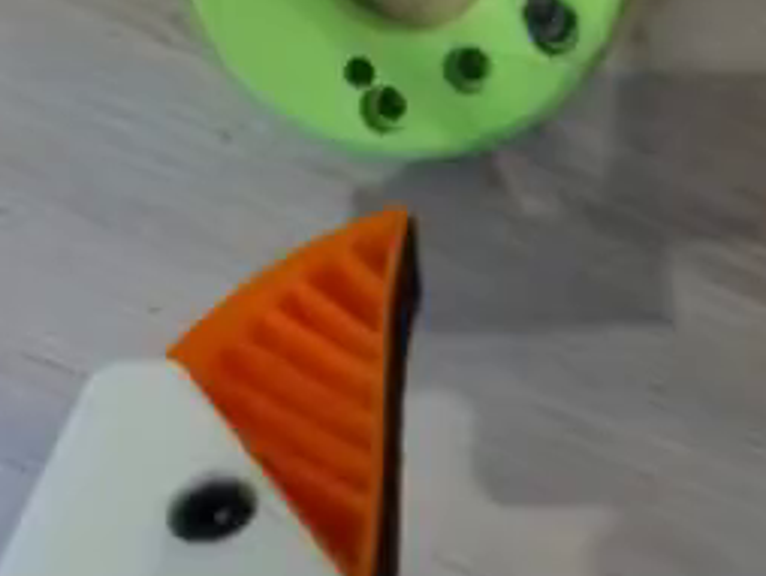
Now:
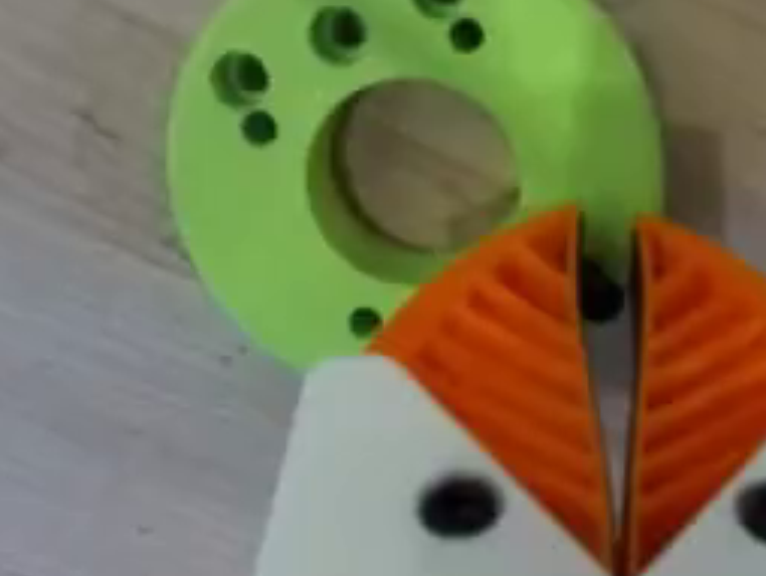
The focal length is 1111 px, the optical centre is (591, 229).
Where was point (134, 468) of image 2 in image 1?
[141, 247]
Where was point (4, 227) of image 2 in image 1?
[19, 8]
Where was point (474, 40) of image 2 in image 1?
out of view
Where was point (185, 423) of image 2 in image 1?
[189, 200]
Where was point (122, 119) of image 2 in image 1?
out of view
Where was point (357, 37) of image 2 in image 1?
out of view
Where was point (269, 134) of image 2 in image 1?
out of view
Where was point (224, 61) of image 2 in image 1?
out of view
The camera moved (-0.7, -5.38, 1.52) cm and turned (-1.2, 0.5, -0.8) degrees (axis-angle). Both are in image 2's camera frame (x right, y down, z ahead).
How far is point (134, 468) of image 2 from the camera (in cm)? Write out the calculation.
Same point in image 1: (141, 247)
Lens distortion: small
With the camera's turn undone = (141, 247) rotated by (1.2, -0.5, 0.8) degrees = (130, 217)
Shift in y = 217 − 468 = -251 px
Pixels from centre = 217 − 229 = -12 px
Depth = (focal length × move down − pixels from centre × move ahead) / shift = (1111 × (-5.38) − (-12) × 1.52) / (-251) = (-5977.18 − (-18.24)) / (-251) = -5958.94 / (-251) = 23.7 cm
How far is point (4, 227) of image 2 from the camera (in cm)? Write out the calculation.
Same point in image 1: (19, 8)
Lens distortion: small
With the camera's turn undone = (19, 8) rotated by (1.2, -0.5, 0.8) degrees = (7, -25)
Shift in y = -25 − 227 = -252 px
Pixels from centre = -25 − 229 = -254 px
Depth = (focal length × move down − pixels from centre × move ahead) / shift = (1111 × (-5.38) − (-254) × 1.52) / (-252) = (-5977.18 − (-386.08)) / (-252) = -5591.1 / (-252) = 22.2 cm
